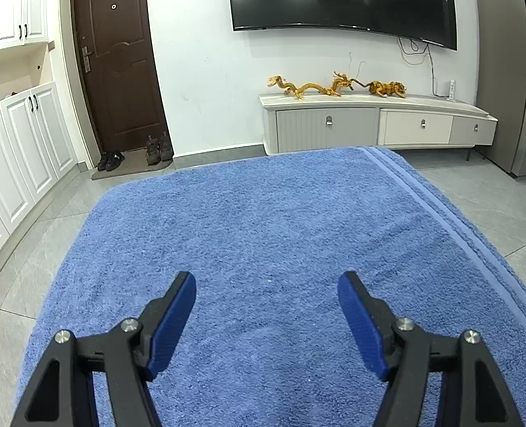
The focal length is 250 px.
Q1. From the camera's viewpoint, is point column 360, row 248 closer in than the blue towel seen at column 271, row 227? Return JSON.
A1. {"estimate": true}

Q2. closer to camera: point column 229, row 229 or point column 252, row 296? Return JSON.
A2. {"estimate": "point column 252, row 296"}

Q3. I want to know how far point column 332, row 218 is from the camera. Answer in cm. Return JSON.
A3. {"estimate_cm": 31.0}

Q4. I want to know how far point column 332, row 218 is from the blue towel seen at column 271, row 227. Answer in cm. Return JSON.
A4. {"estimate_cm": 7.9}

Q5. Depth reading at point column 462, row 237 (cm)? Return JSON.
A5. {"estimate_cm": 24.6}

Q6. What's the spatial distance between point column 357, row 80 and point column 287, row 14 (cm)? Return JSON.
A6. {"estimate_cm": 59.3}

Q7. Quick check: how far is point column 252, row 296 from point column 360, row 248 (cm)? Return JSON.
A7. {"estimate_cm": 12.9}

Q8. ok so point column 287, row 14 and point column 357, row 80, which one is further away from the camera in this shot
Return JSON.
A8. {"estimate": "point column 357, row 80"}

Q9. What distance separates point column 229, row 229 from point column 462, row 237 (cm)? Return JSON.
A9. {"estimate_cm": 30.6}

